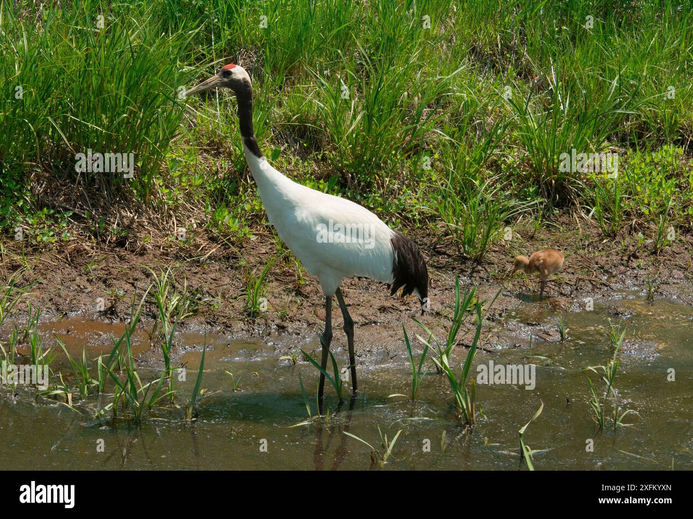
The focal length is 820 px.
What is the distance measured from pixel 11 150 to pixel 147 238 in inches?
46.2

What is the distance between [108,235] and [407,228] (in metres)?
2.38

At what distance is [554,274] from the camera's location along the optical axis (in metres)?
6.42

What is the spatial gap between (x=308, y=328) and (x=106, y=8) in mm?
3249

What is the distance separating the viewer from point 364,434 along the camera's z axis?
445cm

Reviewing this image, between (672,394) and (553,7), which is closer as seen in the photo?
(672,394)

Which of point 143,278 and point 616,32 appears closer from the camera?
point 143,278

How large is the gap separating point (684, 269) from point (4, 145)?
17.4ft

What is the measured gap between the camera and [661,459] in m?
4.20

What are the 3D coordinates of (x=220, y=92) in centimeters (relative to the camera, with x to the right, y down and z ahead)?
(-117, -156, 762)

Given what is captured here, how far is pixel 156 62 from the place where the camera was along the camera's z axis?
6229 mm

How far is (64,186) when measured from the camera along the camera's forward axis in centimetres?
626

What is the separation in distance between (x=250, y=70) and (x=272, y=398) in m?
3.94

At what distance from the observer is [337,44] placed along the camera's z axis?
780 cm

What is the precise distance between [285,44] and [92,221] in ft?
8.51

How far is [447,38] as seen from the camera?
8.29 metres

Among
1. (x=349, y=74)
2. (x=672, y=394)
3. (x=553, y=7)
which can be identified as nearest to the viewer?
(x=672, y=394)

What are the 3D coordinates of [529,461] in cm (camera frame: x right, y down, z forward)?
(88, 97, 392)

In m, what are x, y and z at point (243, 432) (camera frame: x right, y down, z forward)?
(-0.55, 0.93, 4.37)

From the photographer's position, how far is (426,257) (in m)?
6.46

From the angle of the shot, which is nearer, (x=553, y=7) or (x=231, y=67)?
(x=231, y=67)

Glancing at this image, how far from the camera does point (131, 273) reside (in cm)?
590

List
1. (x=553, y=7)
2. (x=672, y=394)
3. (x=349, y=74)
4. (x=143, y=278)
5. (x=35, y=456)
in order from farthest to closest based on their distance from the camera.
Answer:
(x=553, y=7) > (x=349, y=74) > (x=143, y=278) > (x=672, y=394) > (x=35, y=456)
